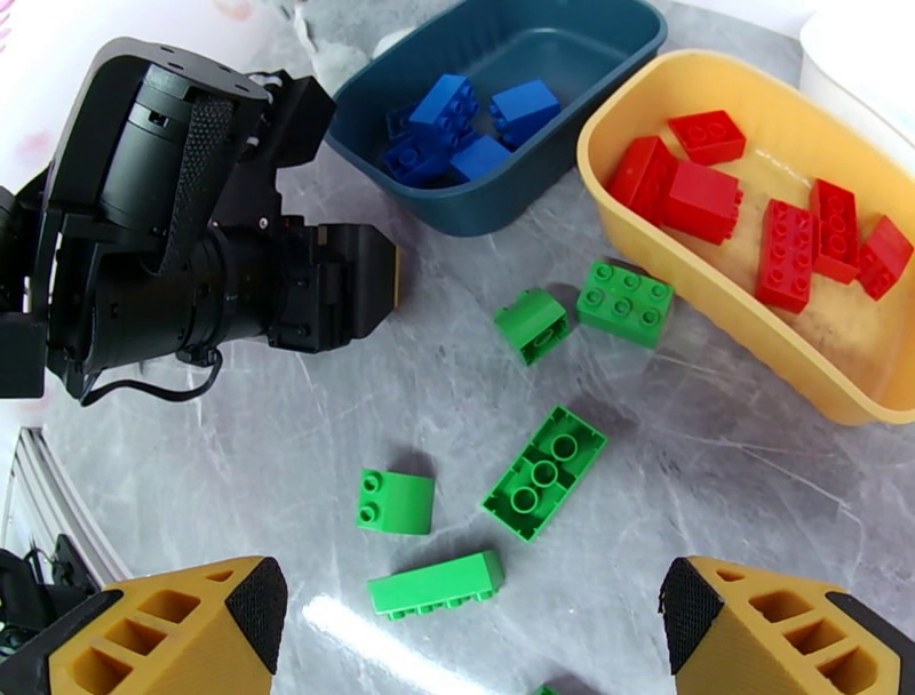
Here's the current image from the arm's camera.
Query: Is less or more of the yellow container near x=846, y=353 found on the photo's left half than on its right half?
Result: less
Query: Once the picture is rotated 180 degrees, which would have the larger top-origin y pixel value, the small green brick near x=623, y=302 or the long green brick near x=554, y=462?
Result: the small green brick
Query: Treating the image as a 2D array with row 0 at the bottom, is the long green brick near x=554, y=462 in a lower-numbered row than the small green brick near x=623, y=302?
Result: yes
